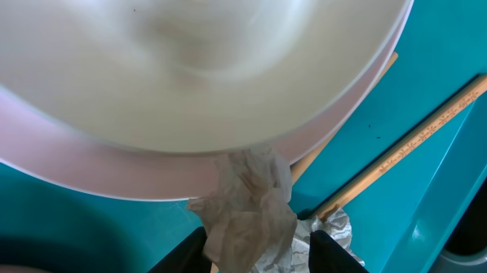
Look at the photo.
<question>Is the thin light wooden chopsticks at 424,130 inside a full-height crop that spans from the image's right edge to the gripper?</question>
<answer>yes</answer>
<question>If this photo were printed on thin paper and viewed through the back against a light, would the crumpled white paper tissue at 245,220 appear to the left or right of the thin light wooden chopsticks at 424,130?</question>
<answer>right</answer>
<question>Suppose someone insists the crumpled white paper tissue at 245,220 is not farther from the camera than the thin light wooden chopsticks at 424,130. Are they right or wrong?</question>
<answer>right</answer>
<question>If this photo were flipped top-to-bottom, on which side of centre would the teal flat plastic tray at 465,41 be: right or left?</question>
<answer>right</answer>
